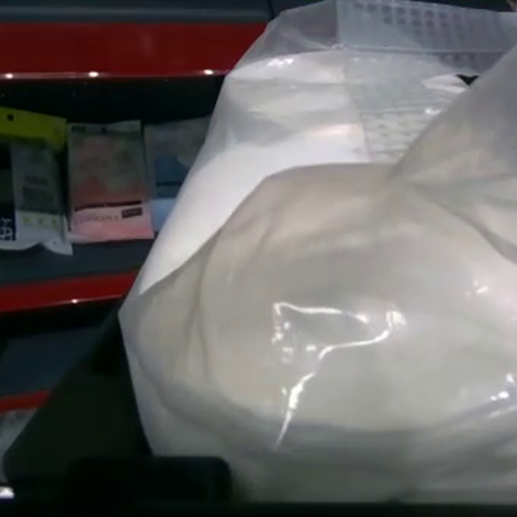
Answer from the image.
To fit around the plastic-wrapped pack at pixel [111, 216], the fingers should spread 11 cm.
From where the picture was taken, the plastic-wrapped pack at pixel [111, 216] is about 70 cm away.
